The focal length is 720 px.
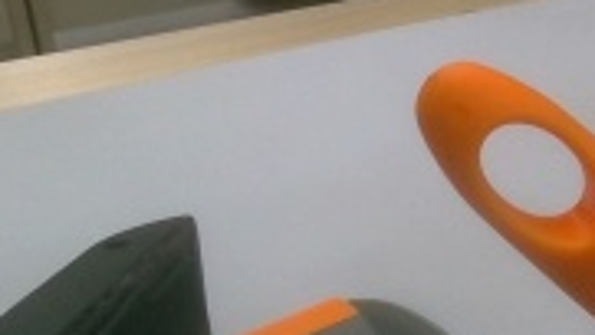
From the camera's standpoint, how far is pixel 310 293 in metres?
0.262

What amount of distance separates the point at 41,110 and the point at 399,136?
0.565 ft

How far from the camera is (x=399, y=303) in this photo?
256mm

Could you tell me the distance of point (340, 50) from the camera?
44.3 centimetres

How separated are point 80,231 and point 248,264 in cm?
6.7

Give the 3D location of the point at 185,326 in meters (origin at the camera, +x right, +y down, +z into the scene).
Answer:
(-0.012, 0.019, 0.087)

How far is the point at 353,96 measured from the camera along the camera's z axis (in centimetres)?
39.3

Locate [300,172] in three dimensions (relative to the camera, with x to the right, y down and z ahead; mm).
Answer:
(3, 2, 331)

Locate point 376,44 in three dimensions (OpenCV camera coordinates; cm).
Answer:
(5.0, -7.7, 45.1)

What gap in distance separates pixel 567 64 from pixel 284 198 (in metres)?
0.228

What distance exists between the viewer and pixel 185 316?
8.7cm

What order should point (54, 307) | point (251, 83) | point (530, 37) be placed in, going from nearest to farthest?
point (54, 307)
point (251, 83)
point (530, 37)

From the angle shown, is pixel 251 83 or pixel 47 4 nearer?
pixel 251 83

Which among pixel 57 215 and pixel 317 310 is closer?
pixel 317 310

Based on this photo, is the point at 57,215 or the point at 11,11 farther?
the point at 11,11

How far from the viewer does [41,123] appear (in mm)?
368

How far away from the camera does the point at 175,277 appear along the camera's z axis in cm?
8.5

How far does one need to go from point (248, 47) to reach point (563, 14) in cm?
23.1

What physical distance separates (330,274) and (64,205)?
114 millimetres

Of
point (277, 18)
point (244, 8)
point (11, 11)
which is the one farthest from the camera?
point (244, 8)

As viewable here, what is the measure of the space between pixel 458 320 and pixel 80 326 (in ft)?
0.649

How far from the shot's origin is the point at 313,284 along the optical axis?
10.51 inches

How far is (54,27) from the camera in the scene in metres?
1.497
